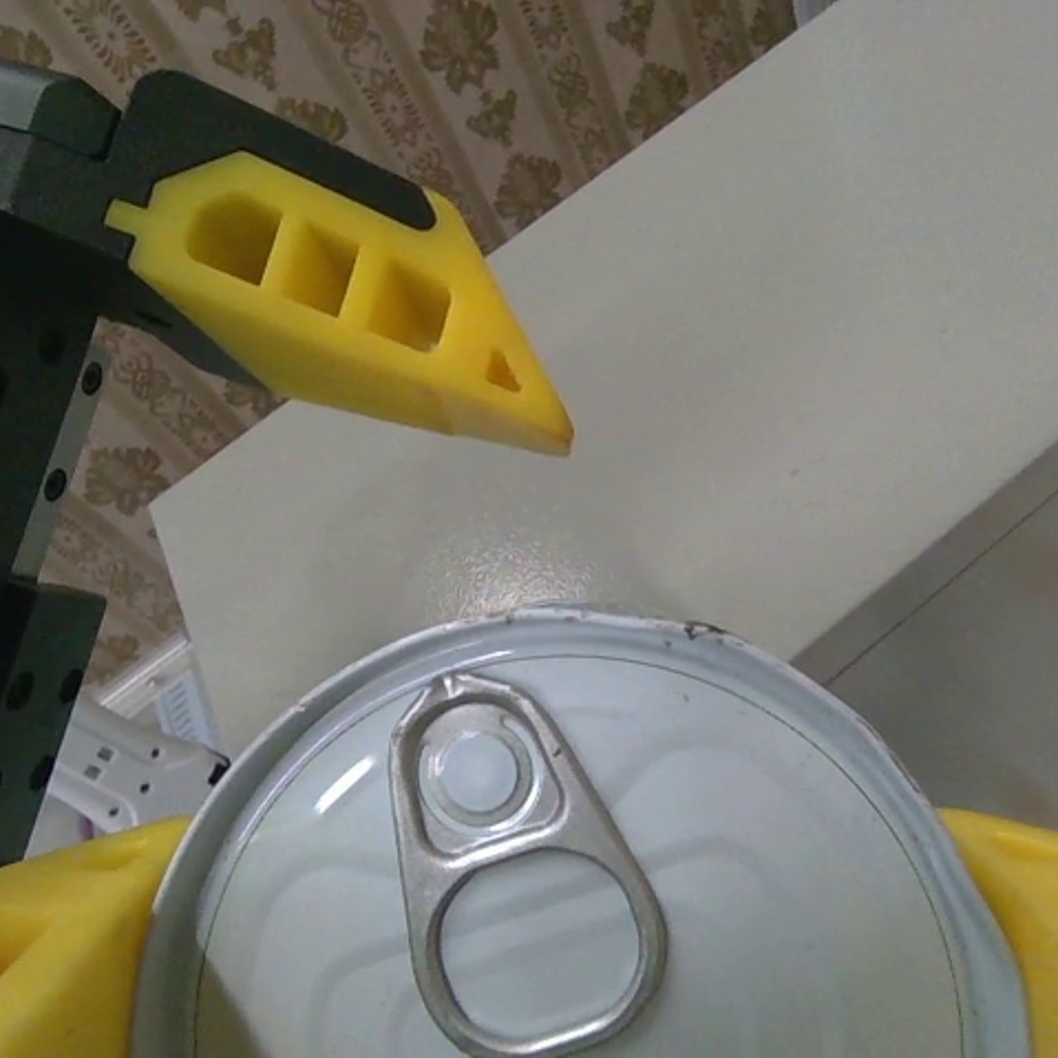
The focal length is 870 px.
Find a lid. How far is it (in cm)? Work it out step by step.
Position in the image: (546, 831)
Edge pixels: (188, 833), (943, 831)
Size in pixels = √((943 − 188)² + (833 − 831)²) = 755 px
Actual size ≈ 6.5 cm
Depth = focal length × actual size ÷ size in pixels = 870 × 6.5 ÷ 755 = 7.5 cm
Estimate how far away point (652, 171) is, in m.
0.321
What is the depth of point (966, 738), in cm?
26.3
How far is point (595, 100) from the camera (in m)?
0.735
